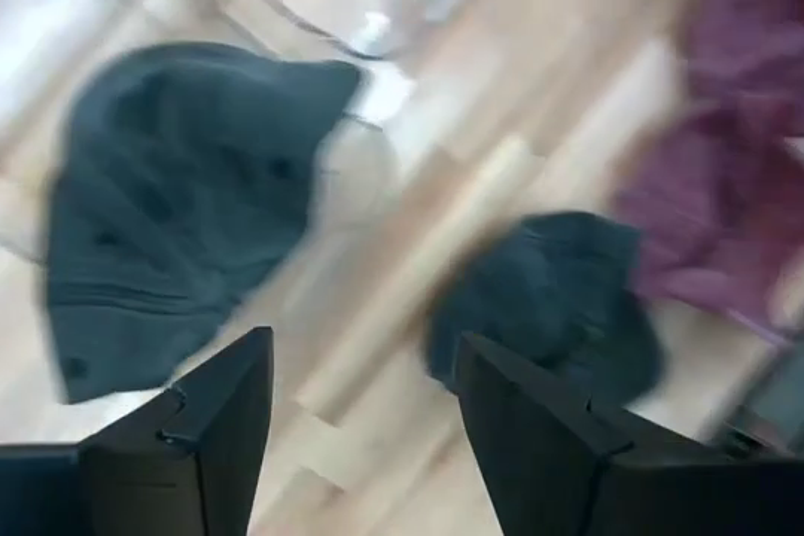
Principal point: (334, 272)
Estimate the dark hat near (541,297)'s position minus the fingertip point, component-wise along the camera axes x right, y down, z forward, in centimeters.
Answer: 15.6, 0.1, 27.6
